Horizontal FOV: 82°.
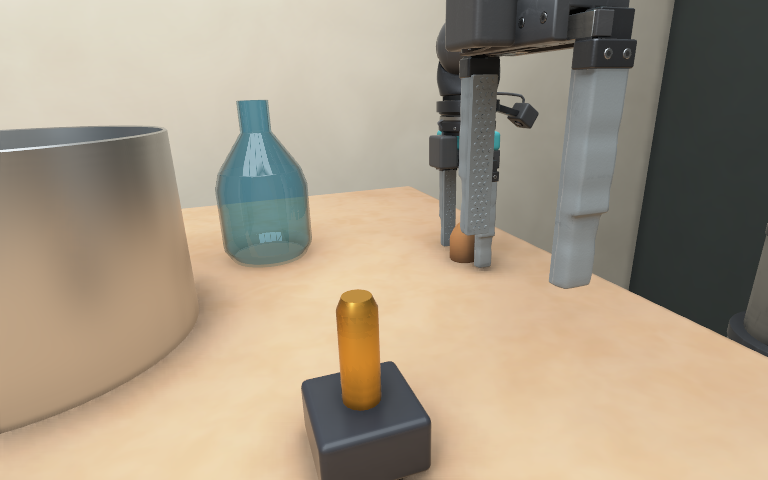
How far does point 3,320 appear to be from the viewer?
0.263m

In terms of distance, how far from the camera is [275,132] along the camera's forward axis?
1.096m

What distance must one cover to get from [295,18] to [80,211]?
2.971ft

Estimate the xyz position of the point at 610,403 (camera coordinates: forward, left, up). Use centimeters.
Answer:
(28.7, -14.7, -10.6)

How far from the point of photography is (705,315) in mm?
1402

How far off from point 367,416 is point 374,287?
24.0 centimetres

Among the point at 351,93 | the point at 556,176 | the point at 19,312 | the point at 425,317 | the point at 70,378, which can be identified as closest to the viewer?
the point at 19,312

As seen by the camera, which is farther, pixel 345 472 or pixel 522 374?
pixel 522 374

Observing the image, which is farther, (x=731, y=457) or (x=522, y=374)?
(x=522, y=374)

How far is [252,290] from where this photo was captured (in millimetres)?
470

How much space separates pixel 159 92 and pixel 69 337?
0.858 meters

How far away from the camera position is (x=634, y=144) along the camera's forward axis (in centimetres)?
147.9

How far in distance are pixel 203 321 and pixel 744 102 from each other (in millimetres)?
1483

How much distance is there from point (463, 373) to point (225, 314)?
0.231m

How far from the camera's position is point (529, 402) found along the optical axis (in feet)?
0.952

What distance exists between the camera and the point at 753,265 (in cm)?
125.0

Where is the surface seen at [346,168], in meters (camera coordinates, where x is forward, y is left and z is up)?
(1.181, 0.100, 0.190)

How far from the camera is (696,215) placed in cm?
138.8

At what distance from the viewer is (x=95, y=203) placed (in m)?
0.289

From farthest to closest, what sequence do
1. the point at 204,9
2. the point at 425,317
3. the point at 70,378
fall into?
the point at 204,9 → the point at 425,317 → the point at 70,378

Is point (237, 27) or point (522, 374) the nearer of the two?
point (522, 374)

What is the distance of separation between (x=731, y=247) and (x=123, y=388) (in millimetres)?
1558

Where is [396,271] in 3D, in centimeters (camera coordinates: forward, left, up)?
(50.8, -1.4, -3.6)
